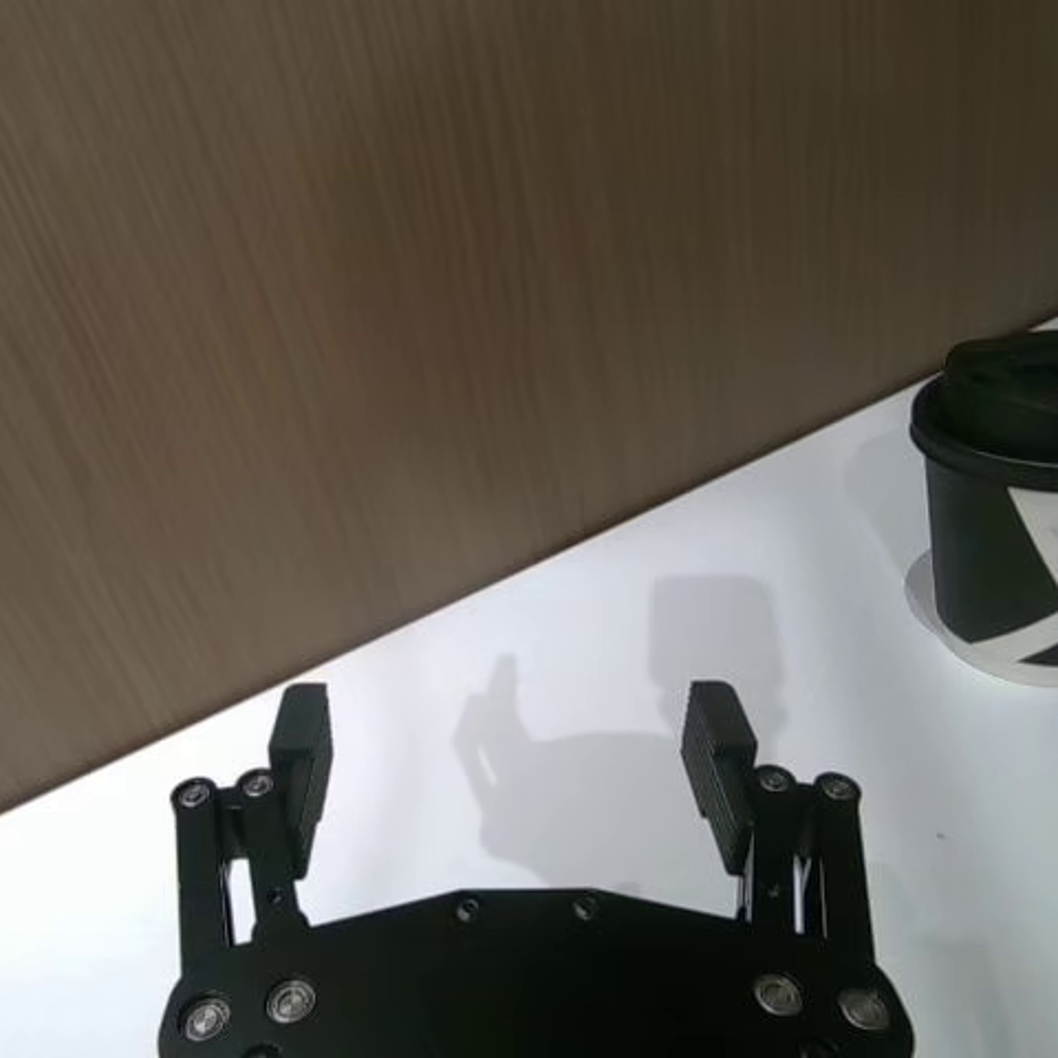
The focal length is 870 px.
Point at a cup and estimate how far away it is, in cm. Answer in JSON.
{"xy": [1048, 430], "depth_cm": 24.8}
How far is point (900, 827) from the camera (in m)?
0.246
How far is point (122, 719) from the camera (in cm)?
37.3
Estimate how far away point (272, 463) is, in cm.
36.1
